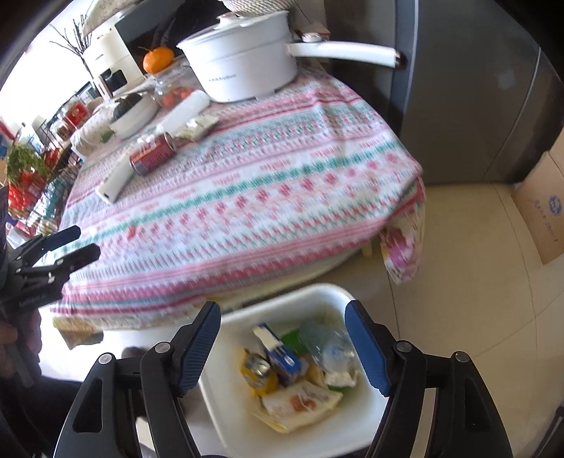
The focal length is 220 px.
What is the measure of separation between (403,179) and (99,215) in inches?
21.44

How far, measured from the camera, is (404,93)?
29.2 cm

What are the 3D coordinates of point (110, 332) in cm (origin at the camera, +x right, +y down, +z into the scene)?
(-65.0, 31.9, 57.5)

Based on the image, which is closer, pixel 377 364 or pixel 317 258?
pixel 377 364

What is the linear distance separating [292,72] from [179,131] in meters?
0.269

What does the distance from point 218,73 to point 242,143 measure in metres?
0.171

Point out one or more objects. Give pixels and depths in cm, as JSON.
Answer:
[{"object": "red can", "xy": [152, 153], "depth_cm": 31.4}, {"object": "white bin", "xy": [356, 419], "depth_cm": 23.8}]

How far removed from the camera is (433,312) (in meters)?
0.442

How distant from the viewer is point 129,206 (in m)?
0.320

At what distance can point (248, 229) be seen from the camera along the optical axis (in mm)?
250

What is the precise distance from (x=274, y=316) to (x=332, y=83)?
1.525ft

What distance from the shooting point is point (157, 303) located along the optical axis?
25.8 centimetres

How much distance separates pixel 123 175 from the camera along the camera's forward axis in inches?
13.00

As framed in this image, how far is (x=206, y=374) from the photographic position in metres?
0.243

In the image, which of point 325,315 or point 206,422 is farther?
point 206,422

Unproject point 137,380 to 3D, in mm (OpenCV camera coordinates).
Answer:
(-56, 51, 57)

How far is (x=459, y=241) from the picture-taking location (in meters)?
0.490

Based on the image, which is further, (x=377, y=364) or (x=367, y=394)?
(x=367, y=394)
